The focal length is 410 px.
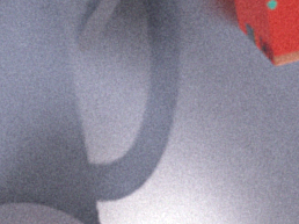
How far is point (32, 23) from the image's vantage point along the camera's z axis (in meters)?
0.140

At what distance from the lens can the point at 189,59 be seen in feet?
0.486

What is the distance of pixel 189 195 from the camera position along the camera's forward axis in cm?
17.3

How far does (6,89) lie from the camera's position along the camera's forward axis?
150 millimetres

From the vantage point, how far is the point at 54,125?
157 millimetres

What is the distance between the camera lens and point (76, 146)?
0.162 metres

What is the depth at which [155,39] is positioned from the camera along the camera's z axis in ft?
0.474
